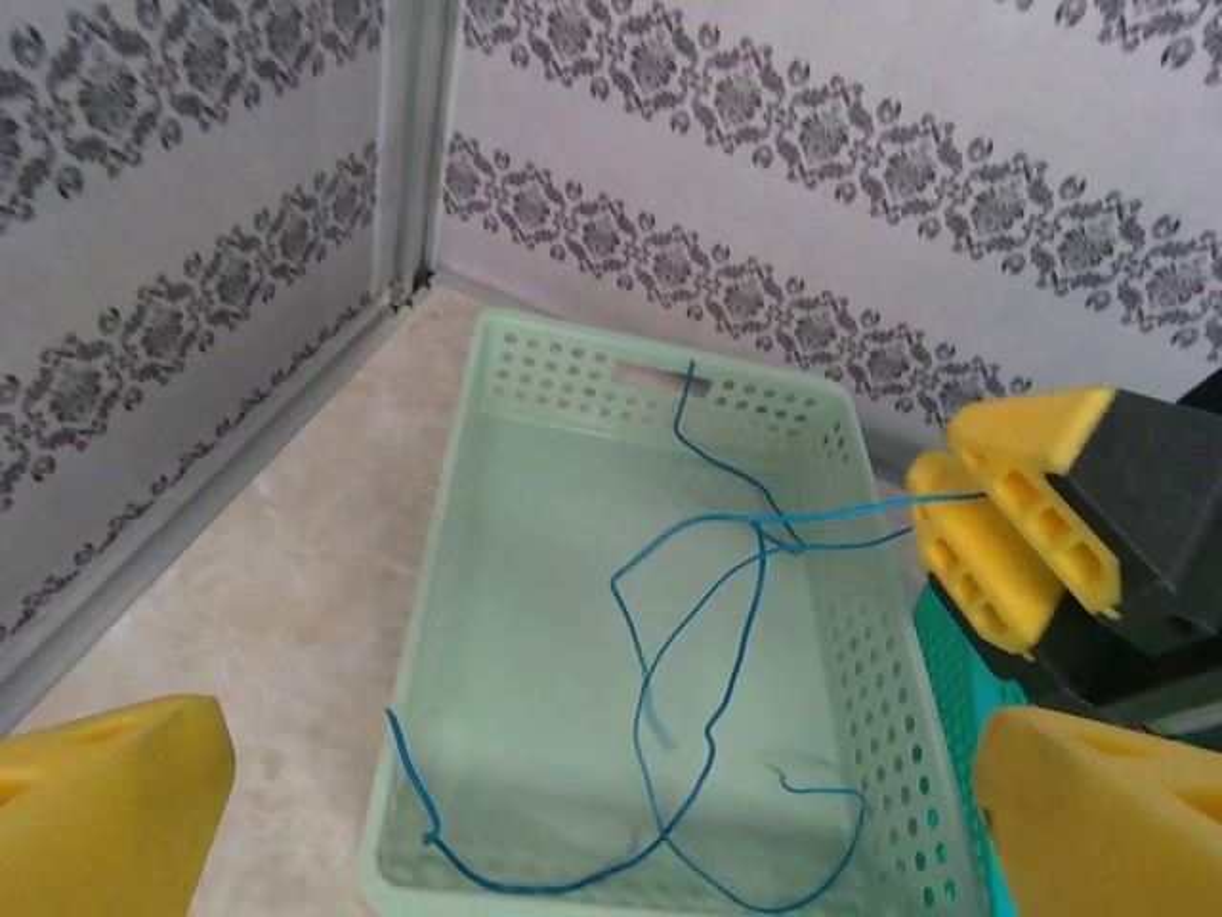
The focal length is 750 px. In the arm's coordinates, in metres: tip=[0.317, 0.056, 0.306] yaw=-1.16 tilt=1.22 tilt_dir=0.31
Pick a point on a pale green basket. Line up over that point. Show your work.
Pale green basket: at (449, 631)
Where the gripper would land: below the picture
Offset right in the picture ≈ -0.007 m
Offset up in the picture ≈ 0.175 m
Picture right, in the arm's axes = (cos(yaw), sin(yaw)) = (cos(-1.16), sin(-1.16)) = (0.399, -0.917)
Picture up, in the arm's axes = (-sin(yaw), cos(yaw)) = (0.917, 0.399)
Move = offset right * picture right + offset up * picture up = -0.007 * (0.399, -0.917) + 0.175 * (0.917, 0.399) = (0.158, 0.076) m
Goal = tip + move = (0.317, 0.056) + (0.158, 0.076) = (0.475, 0.132) m
Distance to move = sqrt(0.158^2 + 0.076^2) = 0.175 m
Lined up to begin with (within 0.02 m)? 0.175 >= 0.02, so no
